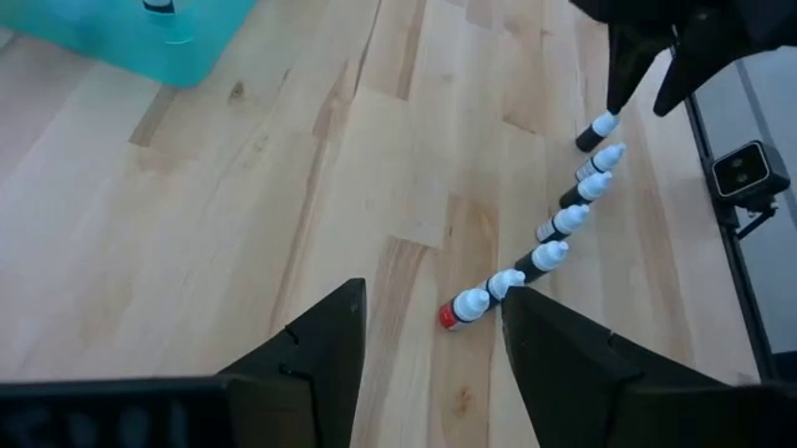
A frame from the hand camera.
<question>How much reach is still needed along the approach axis to get level with the small white-capped bottle at pixel 463,310?</question>
<answer>about 11.1 centimeters</answer>
<question>Q: in the tool frame, how should the end effector translate to align with the small white-capped bottle at pixel 463,310?</question>
<answer>right by 2.6 centimeters, down by 7.2 centimeters</answer>
